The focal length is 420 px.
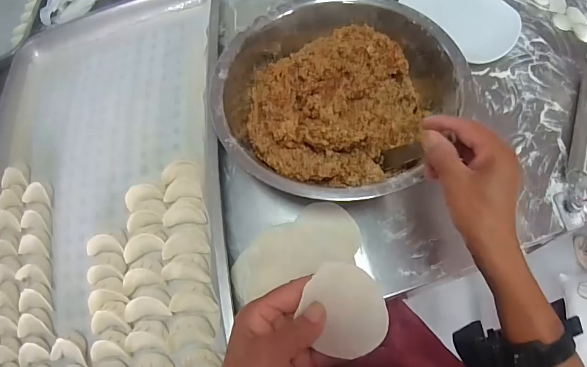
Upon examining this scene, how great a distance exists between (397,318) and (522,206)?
21.0cm

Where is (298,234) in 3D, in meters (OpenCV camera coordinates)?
(0.006, 0.056, 0.456)

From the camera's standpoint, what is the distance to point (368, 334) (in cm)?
29.0

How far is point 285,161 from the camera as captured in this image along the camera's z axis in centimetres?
44.4

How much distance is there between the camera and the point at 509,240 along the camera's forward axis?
0.956ft

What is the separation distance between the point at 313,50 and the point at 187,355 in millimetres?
352

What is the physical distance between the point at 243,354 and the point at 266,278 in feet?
0.531

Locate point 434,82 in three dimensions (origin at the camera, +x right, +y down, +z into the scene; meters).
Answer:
(0.168, -0.128, 0.481)

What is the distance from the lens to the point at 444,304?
1003mm

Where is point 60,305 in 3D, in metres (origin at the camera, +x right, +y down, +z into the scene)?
(-0.304, 0.138, 0.453)

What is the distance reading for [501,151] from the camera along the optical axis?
30.0cm

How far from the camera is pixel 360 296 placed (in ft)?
0.976

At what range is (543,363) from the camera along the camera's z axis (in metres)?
0.263

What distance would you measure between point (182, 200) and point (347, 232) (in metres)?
0.191

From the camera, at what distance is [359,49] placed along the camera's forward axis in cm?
46.9

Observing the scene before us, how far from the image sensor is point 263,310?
0.302 m
